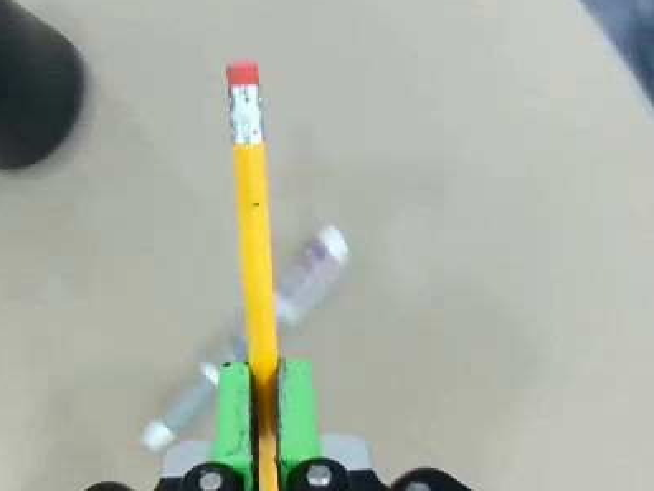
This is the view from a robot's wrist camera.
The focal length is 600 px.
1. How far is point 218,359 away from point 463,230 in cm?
Approximately 13.6 centimeters.
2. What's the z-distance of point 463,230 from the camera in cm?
Approximately 29.2 centimeters.
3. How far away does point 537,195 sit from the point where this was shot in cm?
Approximately 29.3 centimeters.
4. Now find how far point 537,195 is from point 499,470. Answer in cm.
Approximately 14.4 centimeters.
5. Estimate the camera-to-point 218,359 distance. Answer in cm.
Approximately 28.9 centimeters.
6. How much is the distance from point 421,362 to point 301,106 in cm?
Approximately 13.9 centimeters.
